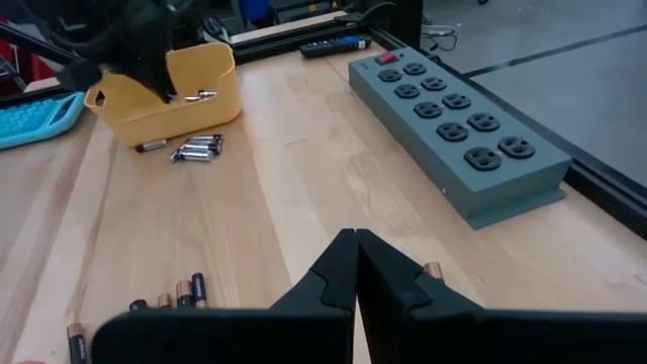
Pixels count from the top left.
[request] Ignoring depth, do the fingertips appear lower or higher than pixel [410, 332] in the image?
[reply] Higher.
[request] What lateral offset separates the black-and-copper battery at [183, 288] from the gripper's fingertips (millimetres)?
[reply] 139 mm to the left.
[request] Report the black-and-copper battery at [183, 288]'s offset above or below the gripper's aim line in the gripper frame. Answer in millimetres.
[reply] 136 mm down.
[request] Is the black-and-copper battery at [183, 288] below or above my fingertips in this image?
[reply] Below.
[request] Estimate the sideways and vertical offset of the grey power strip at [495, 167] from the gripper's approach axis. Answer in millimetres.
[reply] 148 mm to the right / 37 mm down.
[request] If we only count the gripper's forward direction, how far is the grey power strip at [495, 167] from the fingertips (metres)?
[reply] 0.194 m.
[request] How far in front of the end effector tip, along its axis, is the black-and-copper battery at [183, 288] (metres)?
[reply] 0.146 m.
